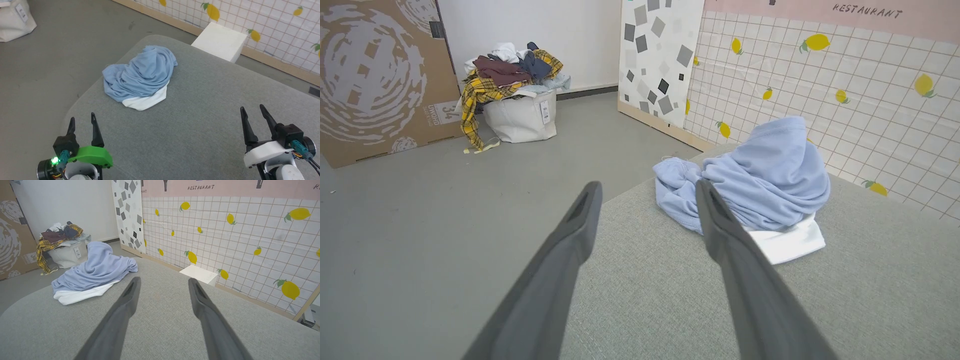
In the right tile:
Operator: Is the distance from the camera to the garment at x=759, y=174 smaller than the distance from the camera to point x=397, y=160? Return a boolean.
Robot: true
Operator: Compute the depth of point x=542, y=40 in camera coordinates. (Unit: centimeters)
Robot: 155.4 centimetres
Operator: How far back from the lens is the cardboard panel at x=380, y=76? (Unit: centimeters)
Robot: 95.2 centimetres
Operator: Find the depth of point x=473, y=246. (Unit: centimeters)
Robot: 75.2 centimetres
Operator: Calculate the distance from the cardboard panel at x=380, y=76 to the garment at x=759, y=174. (Unit: centimeters)
Robot: 143.5 centimetres
